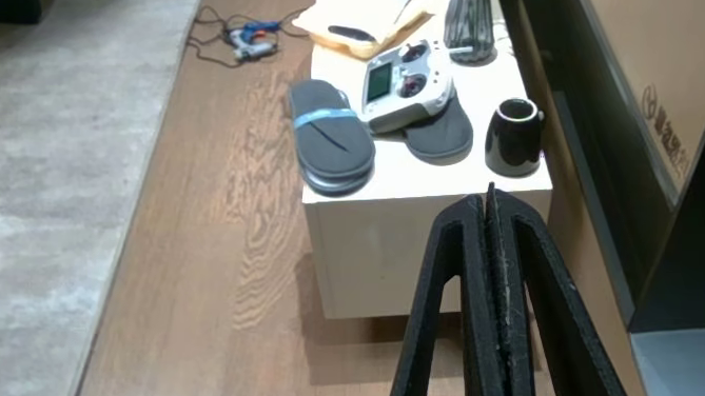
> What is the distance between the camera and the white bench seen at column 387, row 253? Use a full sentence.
Measured from the camera, the white bench seen at column 387, row 253 is 43.6in away.
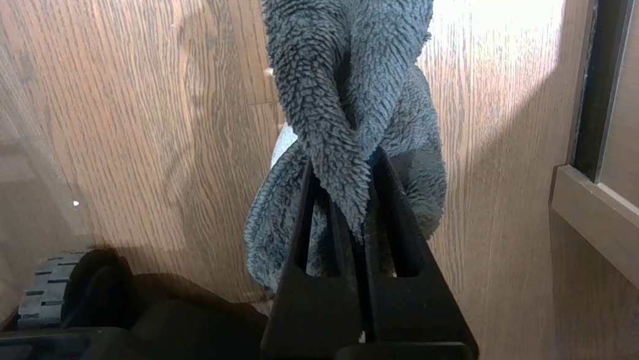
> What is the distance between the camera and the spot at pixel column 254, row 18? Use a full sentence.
Measured from the camera, the spot at pixel column 254, row 18 is 16.3in away.
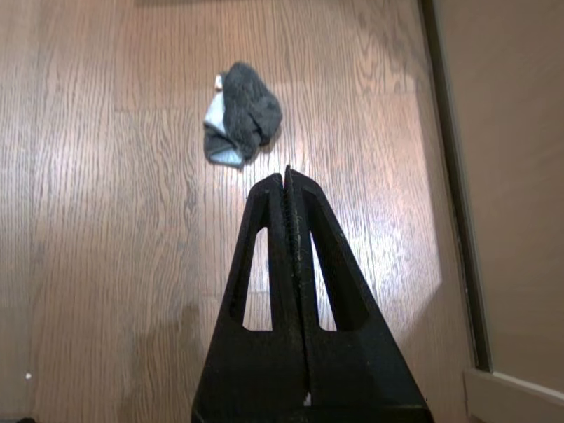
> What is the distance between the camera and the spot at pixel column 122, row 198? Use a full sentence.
Measured from the camera, the spot at pixel column 122, row 198 is 26.1in away.
